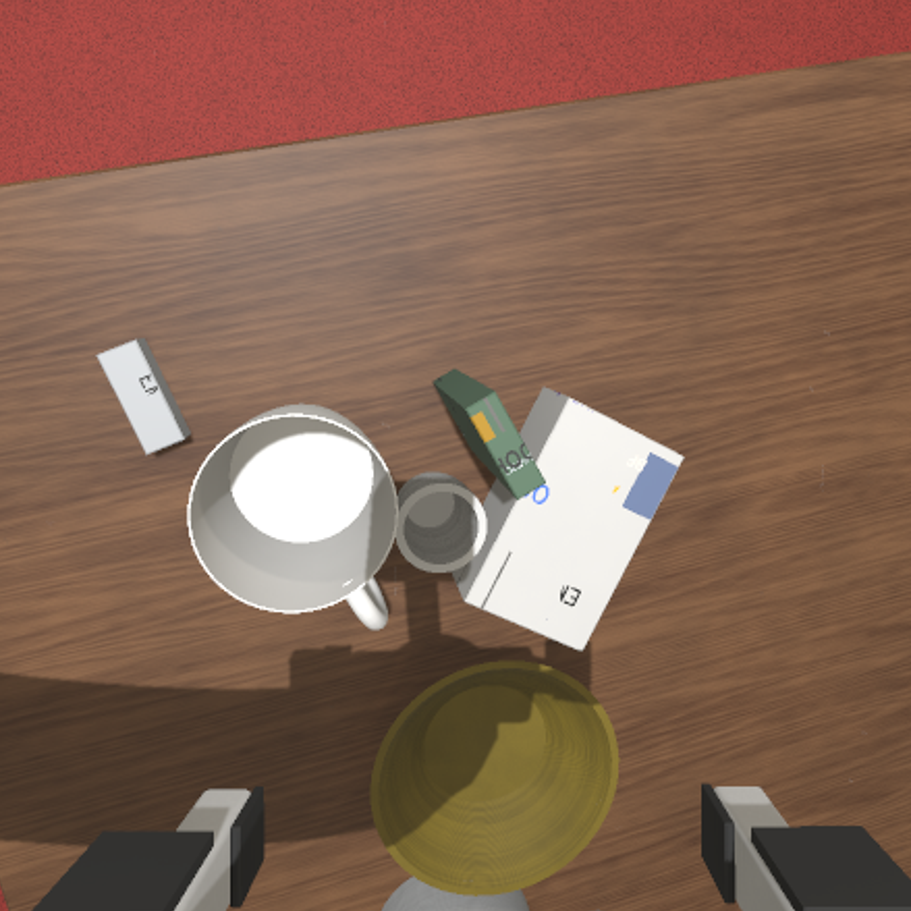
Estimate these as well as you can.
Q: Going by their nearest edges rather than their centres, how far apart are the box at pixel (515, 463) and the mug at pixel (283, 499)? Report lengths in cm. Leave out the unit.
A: 4.1
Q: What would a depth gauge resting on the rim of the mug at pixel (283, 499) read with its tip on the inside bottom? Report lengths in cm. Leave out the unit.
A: 8.0
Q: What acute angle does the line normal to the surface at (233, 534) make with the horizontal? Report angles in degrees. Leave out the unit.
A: 5
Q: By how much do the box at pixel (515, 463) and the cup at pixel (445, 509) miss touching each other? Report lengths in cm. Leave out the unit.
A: 1.5
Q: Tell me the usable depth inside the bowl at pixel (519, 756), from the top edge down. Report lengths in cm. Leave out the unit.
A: 3.6
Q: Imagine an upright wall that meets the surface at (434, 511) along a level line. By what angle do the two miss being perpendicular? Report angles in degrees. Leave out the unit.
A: 1
